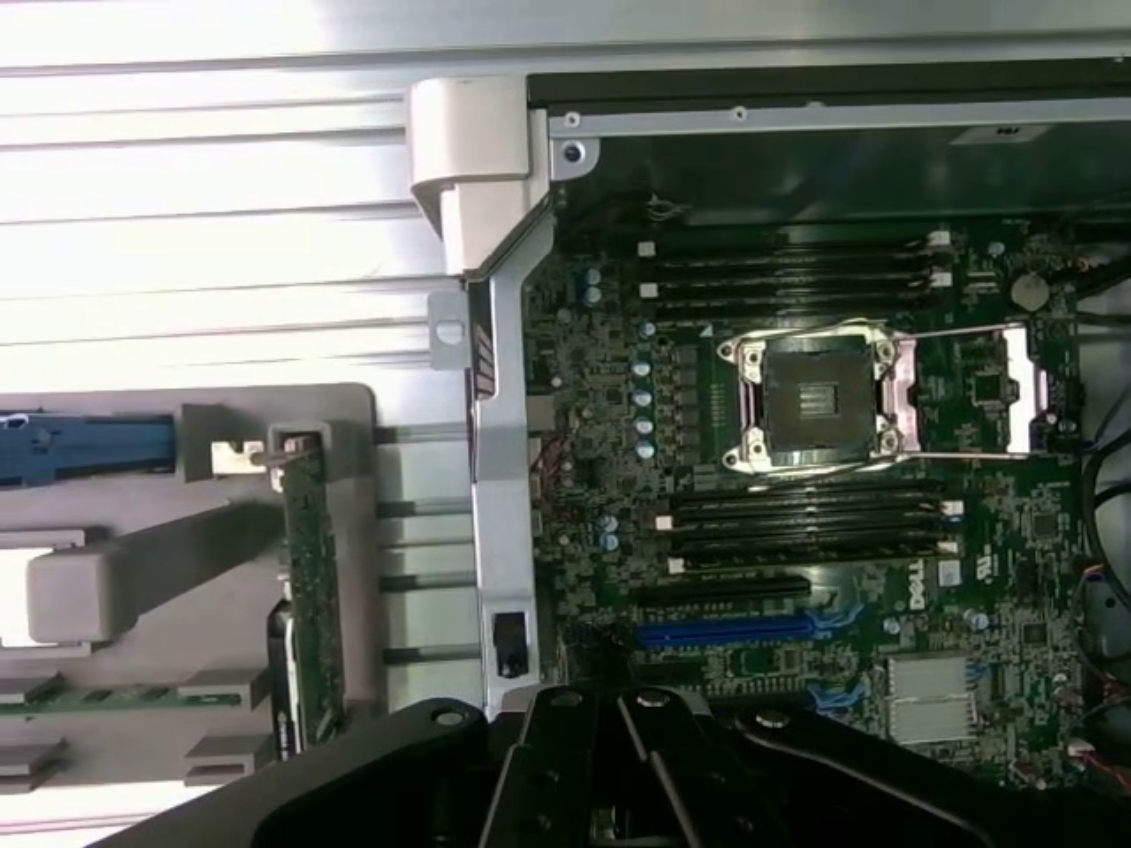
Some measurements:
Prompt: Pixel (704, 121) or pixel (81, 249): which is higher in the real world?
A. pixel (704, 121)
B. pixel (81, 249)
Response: A

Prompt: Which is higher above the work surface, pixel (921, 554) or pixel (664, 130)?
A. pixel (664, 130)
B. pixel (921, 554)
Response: A

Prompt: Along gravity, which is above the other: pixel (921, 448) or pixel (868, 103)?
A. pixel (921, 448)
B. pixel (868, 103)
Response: B

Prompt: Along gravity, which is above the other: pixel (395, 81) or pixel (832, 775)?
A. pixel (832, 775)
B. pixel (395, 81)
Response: A

